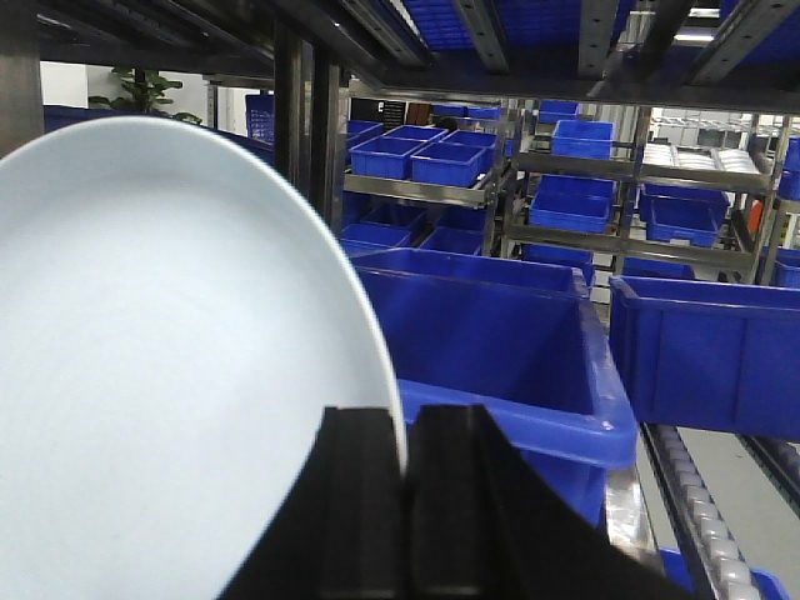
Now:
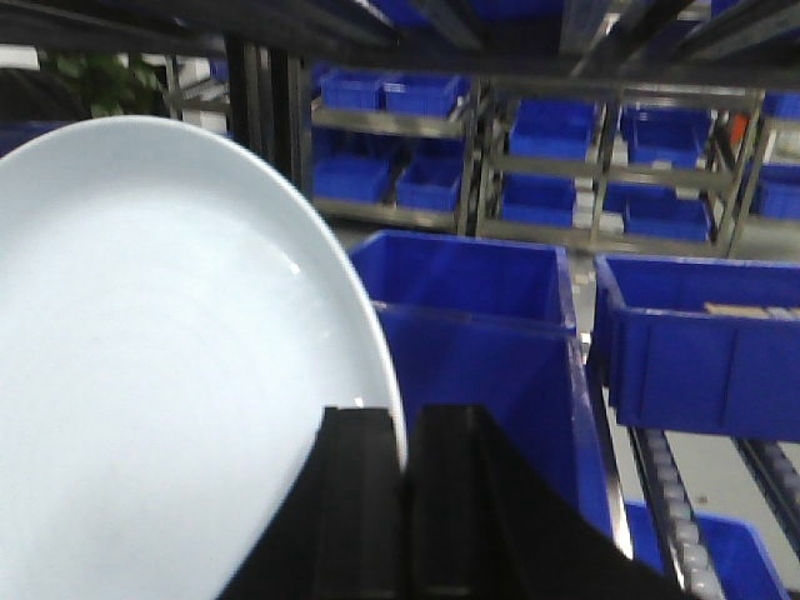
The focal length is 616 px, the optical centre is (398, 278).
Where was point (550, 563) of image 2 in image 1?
on the gripper
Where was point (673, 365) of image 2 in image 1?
[685, 356]
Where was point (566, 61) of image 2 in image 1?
[585, 82]
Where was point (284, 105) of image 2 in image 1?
[322, 116]
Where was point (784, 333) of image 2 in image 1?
[794, 323]
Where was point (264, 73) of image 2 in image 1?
[306, 85]
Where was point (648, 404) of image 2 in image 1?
[661, 397]
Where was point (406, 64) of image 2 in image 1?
[436, 83]
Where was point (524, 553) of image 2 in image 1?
on the gripper
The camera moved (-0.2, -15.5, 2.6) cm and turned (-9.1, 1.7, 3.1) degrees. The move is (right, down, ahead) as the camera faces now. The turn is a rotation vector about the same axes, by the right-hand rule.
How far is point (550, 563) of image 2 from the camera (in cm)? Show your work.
Same point in image 1: it moves with the camera, so can't triangulate
Depth ~ 7.1 cm
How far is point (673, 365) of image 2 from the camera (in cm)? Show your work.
Same point in image 1: (685, 356)
Lens distortion: small
Corrected for the turn = (685, 356) rotated by (9.1, -1.7, -3.1) degrees = (663, 243)
Disparity in y = 243 - 365 = -122 px
Pixels from centre = 243 - 278 = -35 px
Depth = (focal length * move down - pixels from centre * move ahead) / disparity = (616 * (-15.5) - (-35) * 2.6) / (-122) = (-9548 - (-91)) / (-122) = -9457 / (-122) = 77.5 cm
